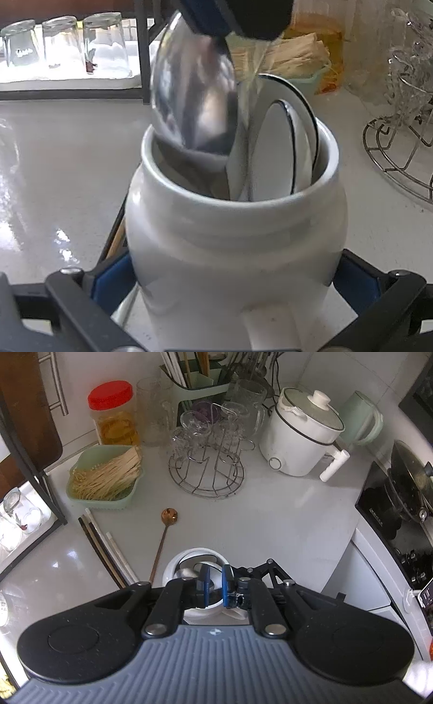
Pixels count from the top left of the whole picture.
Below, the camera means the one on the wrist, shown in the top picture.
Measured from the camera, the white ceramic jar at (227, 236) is 8.7 centimetres away.
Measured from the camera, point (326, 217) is 9.6 centimetres away.
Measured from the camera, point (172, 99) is 9.5 centimetres away.
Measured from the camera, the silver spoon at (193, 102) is 9.3 centimetres away.
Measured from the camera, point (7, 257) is 22.8 centimetres away.
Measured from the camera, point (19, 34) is 42.6 centimetres away.
